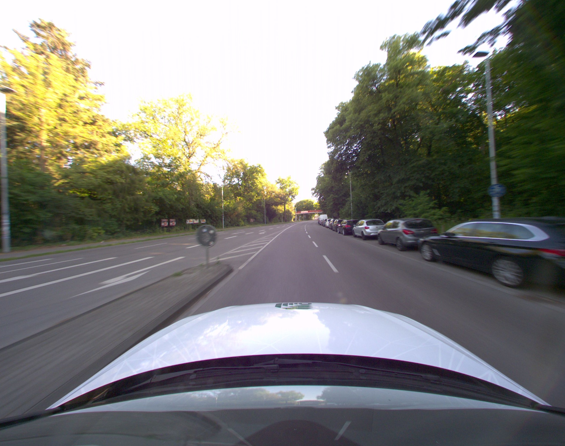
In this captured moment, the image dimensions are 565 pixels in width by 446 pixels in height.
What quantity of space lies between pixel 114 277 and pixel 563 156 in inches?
555

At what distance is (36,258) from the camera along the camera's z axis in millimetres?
11225

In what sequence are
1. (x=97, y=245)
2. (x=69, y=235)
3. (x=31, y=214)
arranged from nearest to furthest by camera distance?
(x=31, y=214) → (x=97, y=245) → (x=69, y=235)

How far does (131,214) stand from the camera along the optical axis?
21.6m

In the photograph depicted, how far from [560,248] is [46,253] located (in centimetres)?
2060

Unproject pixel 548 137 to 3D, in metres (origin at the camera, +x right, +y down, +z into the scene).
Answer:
(9.13, -2.91, 7.27)

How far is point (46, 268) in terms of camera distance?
838cm

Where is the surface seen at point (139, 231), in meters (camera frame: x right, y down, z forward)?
(-16.17, 0.95, 25.95)

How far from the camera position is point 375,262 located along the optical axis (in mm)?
7705

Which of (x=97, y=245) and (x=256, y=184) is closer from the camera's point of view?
(x=97, y=245)

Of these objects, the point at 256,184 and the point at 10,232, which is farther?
the point at 256,184

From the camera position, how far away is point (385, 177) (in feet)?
68.5

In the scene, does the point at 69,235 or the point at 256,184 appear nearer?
the point at 69,235

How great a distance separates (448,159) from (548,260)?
812 inches

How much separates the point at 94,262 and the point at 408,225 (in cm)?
1329

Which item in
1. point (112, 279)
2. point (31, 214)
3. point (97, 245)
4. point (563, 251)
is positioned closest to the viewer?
point (563, 251)

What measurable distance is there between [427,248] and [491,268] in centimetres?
258

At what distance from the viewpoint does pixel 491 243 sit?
16.9 feet

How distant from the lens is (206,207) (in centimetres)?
3568

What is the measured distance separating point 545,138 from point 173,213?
3550 cm

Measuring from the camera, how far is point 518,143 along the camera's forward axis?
316 inches

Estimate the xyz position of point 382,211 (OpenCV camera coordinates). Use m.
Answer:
(10.89, -1.30, 23.92)

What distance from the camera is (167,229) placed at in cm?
2832
